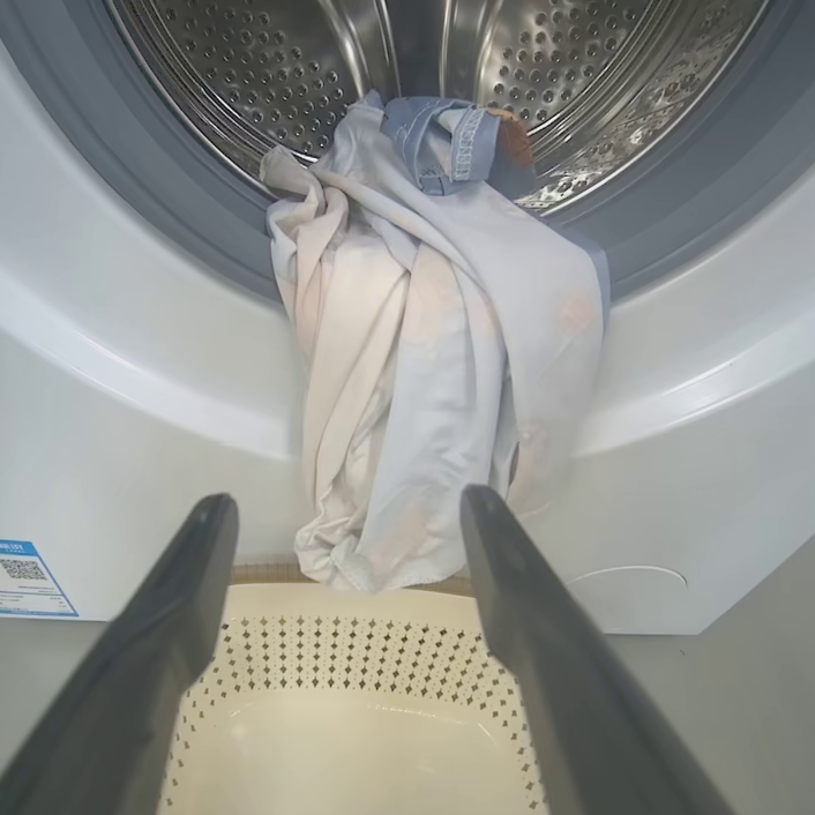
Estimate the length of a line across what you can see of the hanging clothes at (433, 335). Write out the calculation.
Physical size ≈ 12.9 cm
Endpoints: (300, 348), (607, 319)
Size in the image = sqrt((607 - 300)^2 + (348 - 319)^2) = 308 px
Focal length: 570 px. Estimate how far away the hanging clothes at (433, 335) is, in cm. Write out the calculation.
Depth = focal length * physical size / size in the image = 570 * 12.9 / 308 = 23.9 cm
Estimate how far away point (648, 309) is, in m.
0.251
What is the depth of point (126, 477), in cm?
29.1
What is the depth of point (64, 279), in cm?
22.9
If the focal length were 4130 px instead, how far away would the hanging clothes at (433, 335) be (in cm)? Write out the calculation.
Depth = focal length * physical size / size in the image = 4130 * 12.9 / 308 = 173.0 cm
